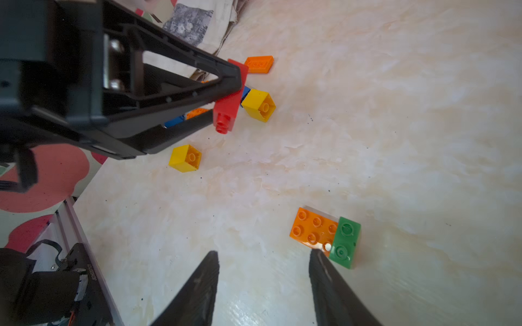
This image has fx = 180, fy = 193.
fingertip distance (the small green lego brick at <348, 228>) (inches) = 3.3
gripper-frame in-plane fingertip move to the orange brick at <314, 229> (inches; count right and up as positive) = [2.1, -2.3]
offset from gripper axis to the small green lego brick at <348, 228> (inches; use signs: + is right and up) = [2.6, -0.9]
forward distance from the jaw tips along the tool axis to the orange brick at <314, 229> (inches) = 2.9
